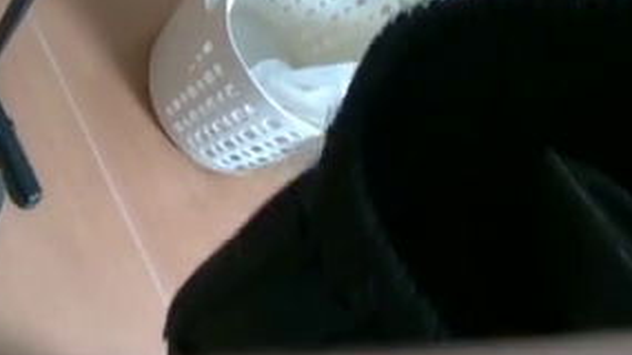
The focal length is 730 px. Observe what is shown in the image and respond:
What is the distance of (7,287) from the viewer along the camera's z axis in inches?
39.86

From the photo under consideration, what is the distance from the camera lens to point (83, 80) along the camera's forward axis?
1181 millimetres

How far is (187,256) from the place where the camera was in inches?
47.07

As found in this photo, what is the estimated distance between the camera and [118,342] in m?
1.095

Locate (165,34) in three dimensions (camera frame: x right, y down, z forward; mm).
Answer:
(-252, -239, 1196)

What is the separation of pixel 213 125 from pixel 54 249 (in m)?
0.317

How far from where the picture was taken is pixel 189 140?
3.940ft

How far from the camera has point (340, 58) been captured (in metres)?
1.319

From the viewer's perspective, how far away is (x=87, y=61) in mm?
1195

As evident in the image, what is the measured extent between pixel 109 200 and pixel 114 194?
0.048 ft

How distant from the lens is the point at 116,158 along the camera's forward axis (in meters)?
1.175

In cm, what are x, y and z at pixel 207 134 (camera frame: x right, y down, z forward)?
(-17.7, -7.0, 116.3)

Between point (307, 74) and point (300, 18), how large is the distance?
0.100 metres

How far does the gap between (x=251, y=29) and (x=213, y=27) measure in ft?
0.922

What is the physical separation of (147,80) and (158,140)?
11.1 centimetres

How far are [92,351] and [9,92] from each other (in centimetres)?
43.1

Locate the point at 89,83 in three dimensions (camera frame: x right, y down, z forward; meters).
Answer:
(-0.381, -0.160, 1.186)

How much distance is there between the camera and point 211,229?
1.238 meters
